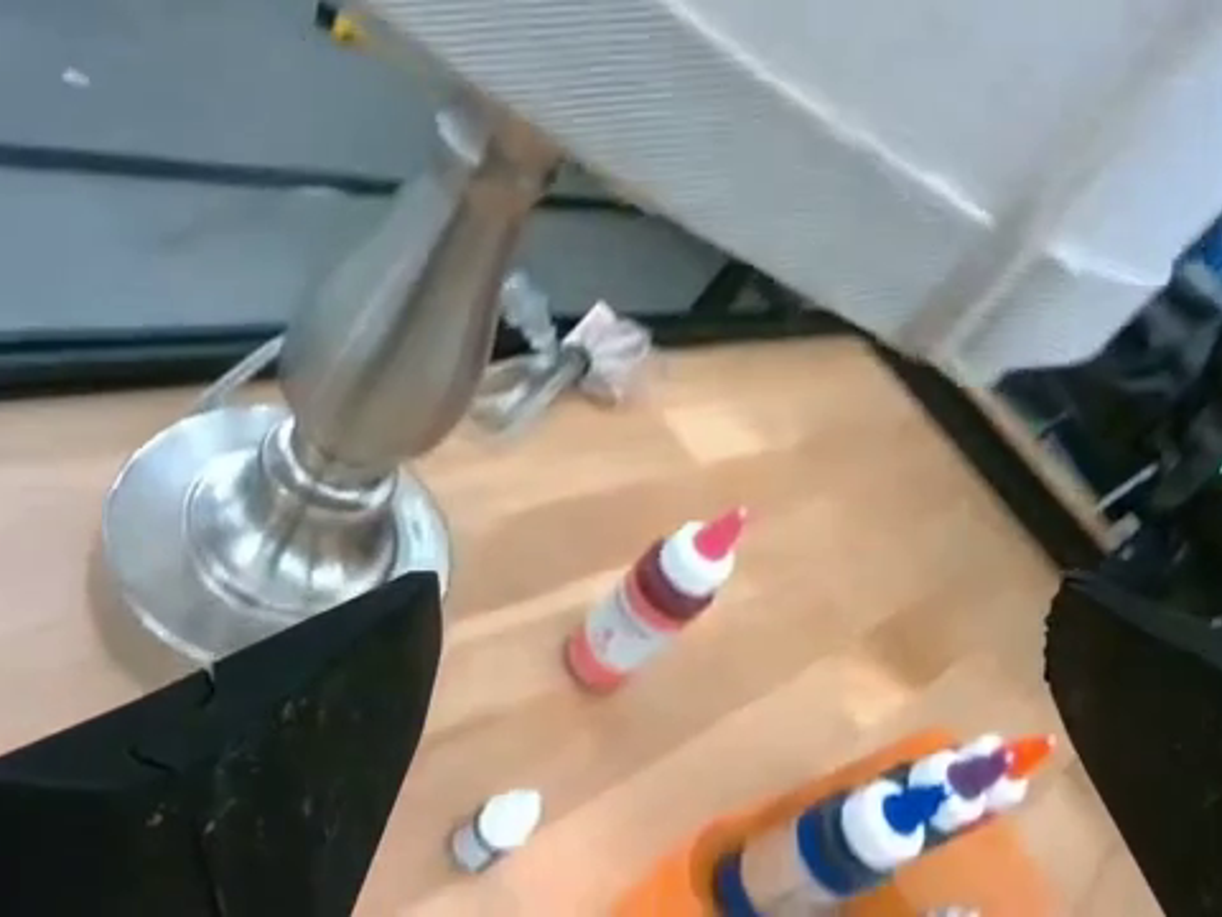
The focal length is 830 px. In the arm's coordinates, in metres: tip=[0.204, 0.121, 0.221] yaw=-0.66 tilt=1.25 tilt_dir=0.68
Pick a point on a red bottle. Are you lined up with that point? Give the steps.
Red bottle: at (650, 604)
Spot straight below the gripper: below the picture
Error right in the picture ≈ 0.100 m
Error up in the picture ≈ 0.148 m
Picture right, in the arm's axes = (cos(yaw), sin(yaw)) = (cos(-0.66), sin(-0.66)) = (0.790, -0.613)
Picture up, in the arm's axes = (-sin(yaw), cos(yaw)) = (0.613, 0.790)
Move = error right * picture right + error up * picture up = 0.100 * (0.790, -0.613) + 0.148 * (0.613, 0.790) = (0.170, 0.056) m
Goal = tip + move = (0.204, 0.121) + (0.170, 0.056) = (0.374, 0.177) m
Distance to move = sqrt(0.170^2 + 0.056^2) = 0.179 m
Lined up (within 0.02 m)? 0.179 >= 0.02, so no
